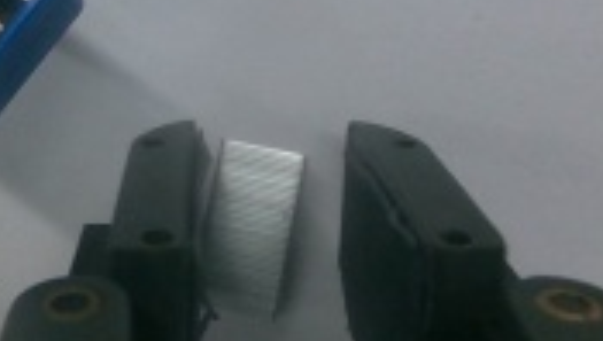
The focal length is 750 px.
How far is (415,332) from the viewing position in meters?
0.073

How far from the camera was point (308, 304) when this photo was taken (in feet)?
0.372

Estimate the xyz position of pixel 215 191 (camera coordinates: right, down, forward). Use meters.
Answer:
(-0.011, 0.003, 0.092)

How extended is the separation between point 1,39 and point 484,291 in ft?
0.192

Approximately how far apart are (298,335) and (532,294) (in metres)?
0.049

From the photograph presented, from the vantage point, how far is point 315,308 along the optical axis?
4.46 inches

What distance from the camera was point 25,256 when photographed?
11.3 centimetres

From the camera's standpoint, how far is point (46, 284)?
7.0 cm

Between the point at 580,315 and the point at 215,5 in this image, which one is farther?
the point at 215,5

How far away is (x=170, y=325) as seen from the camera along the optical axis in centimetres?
7.3

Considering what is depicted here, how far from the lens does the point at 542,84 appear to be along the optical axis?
0.117 meters

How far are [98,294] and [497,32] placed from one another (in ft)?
0.249

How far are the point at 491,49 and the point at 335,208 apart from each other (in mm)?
34

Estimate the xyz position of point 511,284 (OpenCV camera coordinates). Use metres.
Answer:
(0.019, 0.010, 0.073)

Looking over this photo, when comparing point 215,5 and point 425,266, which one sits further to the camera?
point 215,5

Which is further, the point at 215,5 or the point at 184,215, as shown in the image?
the point at 215,5

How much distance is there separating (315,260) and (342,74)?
0.029 m

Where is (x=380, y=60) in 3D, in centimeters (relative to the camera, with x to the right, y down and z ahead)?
(1.2, -1.7, 11.7)

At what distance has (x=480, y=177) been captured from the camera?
0.115 m

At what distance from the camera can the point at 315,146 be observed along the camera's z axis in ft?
0.380
